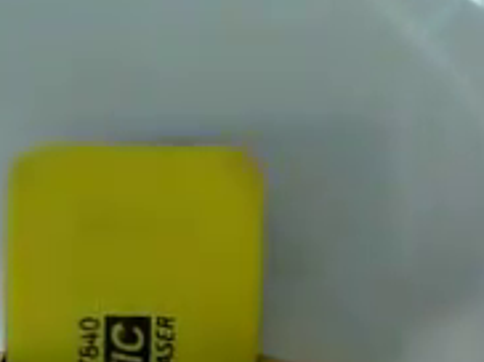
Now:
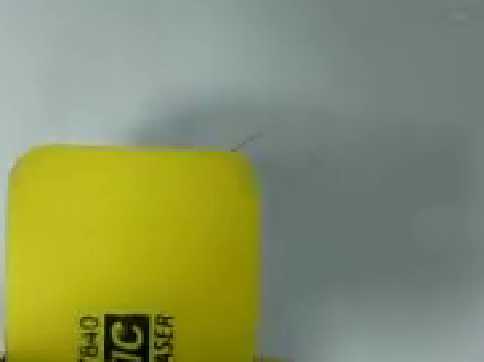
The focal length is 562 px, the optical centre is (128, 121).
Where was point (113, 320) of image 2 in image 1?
moved
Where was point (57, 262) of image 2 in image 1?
moved
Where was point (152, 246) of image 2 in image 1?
moved
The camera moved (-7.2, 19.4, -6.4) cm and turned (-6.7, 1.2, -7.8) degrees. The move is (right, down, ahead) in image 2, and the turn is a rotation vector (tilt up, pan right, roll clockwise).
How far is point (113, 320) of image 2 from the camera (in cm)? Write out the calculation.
In image 1: it moved, so can't triangulate
Depth ≈ 9.2 cm
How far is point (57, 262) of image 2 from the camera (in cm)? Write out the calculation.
In image 1: it moved, so can't triangulate
Depth ≈ 9.4 cm
